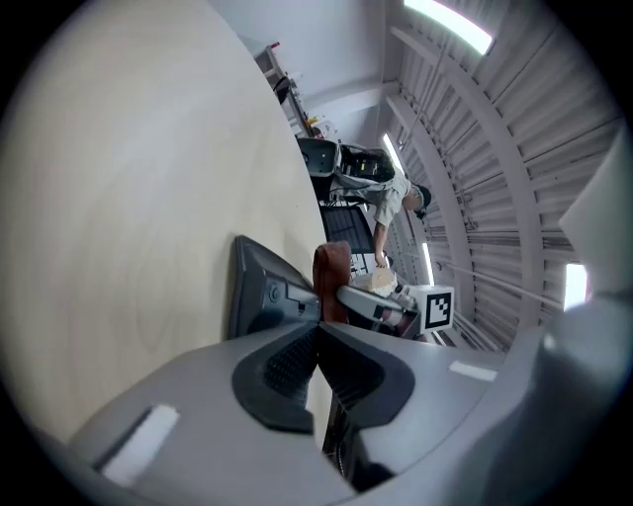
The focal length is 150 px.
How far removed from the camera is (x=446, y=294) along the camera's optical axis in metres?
0.187

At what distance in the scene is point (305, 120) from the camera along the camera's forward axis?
1303 millimetres

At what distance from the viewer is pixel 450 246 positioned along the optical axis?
7.262 ft

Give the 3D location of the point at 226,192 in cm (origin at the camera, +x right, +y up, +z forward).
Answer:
(-9.2, 6.0, 13.3)

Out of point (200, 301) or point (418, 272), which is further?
point (418, 272)

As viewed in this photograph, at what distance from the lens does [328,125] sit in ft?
9.908

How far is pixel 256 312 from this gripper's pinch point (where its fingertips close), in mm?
53

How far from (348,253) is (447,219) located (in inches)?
121.20

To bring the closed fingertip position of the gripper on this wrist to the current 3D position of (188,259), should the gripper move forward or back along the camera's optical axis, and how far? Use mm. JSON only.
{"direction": "back", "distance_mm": 25}

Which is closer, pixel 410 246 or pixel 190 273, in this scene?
pixel 190 273

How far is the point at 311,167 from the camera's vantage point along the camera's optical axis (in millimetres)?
1028

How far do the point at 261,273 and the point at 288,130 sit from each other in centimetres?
56.1

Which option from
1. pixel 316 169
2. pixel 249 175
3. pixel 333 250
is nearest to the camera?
pixel 249 175

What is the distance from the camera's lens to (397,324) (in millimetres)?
198

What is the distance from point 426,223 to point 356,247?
142.09 inches

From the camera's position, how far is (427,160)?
7.132ft

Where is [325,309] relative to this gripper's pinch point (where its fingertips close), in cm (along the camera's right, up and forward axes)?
(0.7, -3.8, 10.8)

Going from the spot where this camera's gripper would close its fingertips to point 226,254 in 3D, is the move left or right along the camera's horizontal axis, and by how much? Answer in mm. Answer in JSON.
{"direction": "left", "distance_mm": 87}

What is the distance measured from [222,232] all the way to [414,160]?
13.875ft

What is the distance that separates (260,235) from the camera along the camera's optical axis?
0.579ft

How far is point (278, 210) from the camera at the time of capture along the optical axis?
243 millimetres

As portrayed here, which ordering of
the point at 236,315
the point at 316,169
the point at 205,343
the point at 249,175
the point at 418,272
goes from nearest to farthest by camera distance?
1. the point at 205,343
2. the point at 236,315
3. the point at 249,175
4. the point at 316,169
5. the point at 418,272

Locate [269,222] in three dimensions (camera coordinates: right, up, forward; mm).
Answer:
(-67, 39, 205)

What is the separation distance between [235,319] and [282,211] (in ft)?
0.646

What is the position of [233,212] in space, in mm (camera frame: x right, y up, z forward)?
(-85, 39, 140)

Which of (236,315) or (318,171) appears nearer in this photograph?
(236,315)

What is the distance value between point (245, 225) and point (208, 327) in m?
0.107
